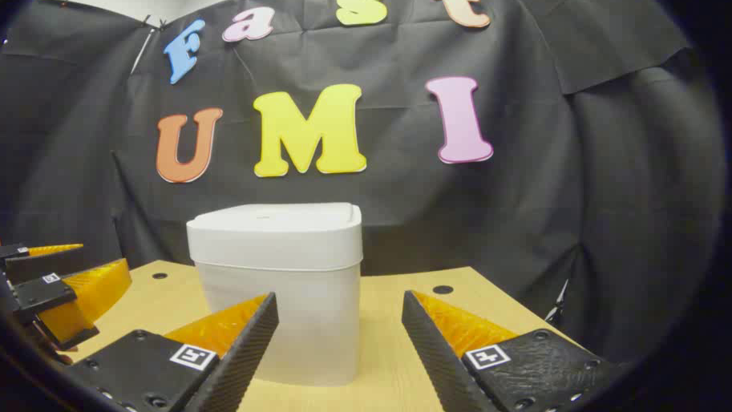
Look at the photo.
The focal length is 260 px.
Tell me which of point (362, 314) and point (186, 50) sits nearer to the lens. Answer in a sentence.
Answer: Of point (362, 314) and point (186, 50), the lower depth value goes to point (362, 314).
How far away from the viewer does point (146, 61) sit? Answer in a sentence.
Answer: In this image, the depth of point (146, 61) is roughly 27.7 inches.
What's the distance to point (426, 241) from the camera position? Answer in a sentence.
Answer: From the lens, point (426, 241) is about 28.8 inches away.
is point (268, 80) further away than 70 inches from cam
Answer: Nope
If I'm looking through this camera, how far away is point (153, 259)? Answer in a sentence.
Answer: Relative to the camera, point (153, 259) sits at a depth of 30.3 inches.
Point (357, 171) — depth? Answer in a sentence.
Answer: From the look of it, point (357, 171) is 28.5 inches from the camera.
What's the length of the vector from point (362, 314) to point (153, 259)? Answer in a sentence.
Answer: The estimated distance from point (153, 259) to point (362, 314) is 35.3 inches.
